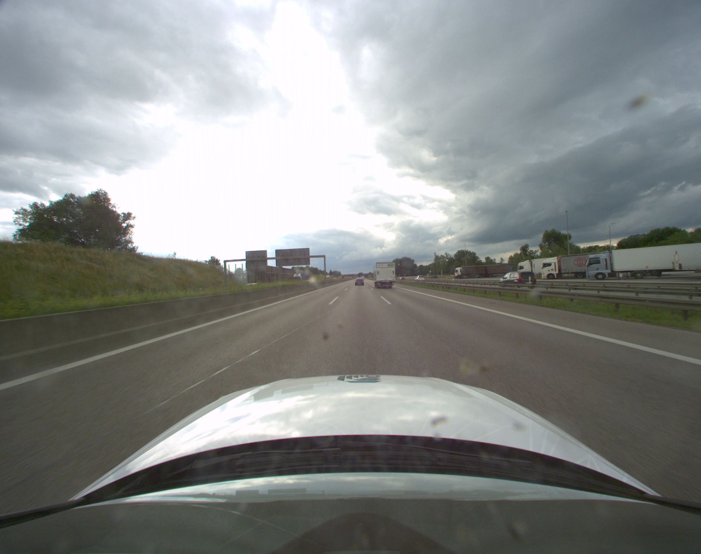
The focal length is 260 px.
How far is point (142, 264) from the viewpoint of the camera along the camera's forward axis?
49.9m

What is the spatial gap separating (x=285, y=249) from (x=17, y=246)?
4181 centimetres

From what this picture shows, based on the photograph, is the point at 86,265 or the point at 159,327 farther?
the point at 86,265

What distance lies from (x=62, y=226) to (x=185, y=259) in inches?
1342

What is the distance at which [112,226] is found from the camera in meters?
73.1

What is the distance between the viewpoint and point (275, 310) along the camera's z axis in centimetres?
1298

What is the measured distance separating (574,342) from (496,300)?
32.5ft

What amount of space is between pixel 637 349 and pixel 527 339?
5.86 ft

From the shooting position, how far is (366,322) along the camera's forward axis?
28.8ft

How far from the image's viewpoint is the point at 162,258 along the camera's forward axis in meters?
58.8

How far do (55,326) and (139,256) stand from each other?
60.5 meters

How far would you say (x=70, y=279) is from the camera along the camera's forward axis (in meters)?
34.1

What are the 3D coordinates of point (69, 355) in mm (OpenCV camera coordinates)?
(-5919, 1641, 5434)

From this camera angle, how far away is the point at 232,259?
64579 millimetres

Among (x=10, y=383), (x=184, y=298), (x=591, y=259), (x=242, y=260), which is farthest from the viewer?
(x=242, y=260)

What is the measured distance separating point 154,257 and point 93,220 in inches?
1129

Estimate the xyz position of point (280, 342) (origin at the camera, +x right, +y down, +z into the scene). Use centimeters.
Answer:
(-179, 158, 624)

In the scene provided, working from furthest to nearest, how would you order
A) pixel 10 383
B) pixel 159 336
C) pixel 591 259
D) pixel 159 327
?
pixel 591 259
pixel 159 327
pixel 159 336
pixel 10 383

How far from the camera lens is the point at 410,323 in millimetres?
8593

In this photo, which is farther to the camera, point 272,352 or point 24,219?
point 24,219

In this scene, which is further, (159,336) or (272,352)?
(159,336)

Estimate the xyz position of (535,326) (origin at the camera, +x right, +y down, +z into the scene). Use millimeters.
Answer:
(5163, 1457, 7534)

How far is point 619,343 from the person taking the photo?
5.54 m
